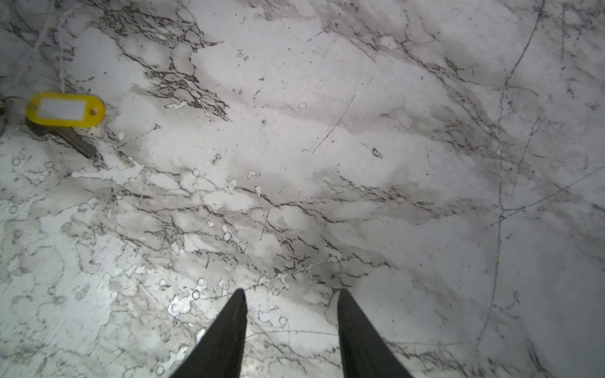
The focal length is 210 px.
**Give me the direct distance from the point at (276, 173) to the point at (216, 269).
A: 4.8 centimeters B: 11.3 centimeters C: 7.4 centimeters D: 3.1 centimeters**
C

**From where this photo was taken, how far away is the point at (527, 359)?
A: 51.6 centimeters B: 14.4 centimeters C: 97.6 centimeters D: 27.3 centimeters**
B

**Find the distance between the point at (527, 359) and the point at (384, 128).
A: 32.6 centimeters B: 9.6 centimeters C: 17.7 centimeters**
C

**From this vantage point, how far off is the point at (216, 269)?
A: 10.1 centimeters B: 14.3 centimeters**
B

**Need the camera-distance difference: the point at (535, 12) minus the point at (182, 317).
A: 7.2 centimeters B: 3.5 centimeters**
B

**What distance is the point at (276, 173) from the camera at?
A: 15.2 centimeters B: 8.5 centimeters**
A

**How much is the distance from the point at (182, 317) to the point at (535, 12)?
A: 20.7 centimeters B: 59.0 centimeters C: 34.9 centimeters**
C

